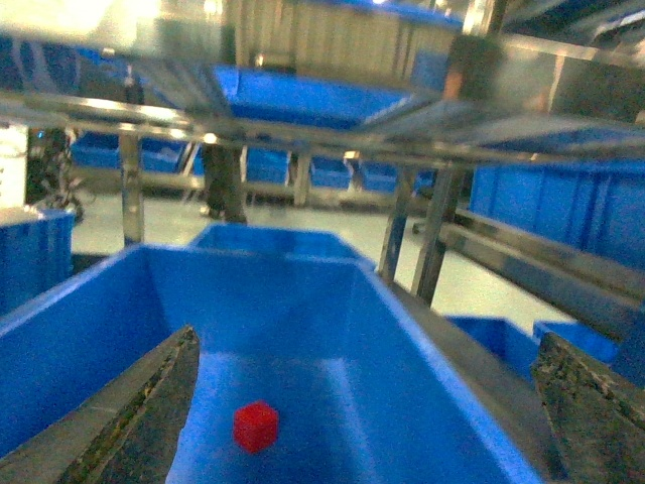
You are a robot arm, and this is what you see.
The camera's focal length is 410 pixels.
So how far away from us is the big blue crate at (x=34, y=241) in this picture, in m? The big blue crate at (x=34, y=241) sits about 0.786 metres away.
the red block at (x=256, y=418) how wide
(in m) Roughly 0.051 metres.
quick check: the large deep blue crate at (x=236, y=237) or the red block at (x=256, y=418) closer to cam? The red block, I think.
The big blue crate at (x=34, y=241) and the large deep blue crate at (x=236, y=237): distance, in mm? About 407 millimetres apart.
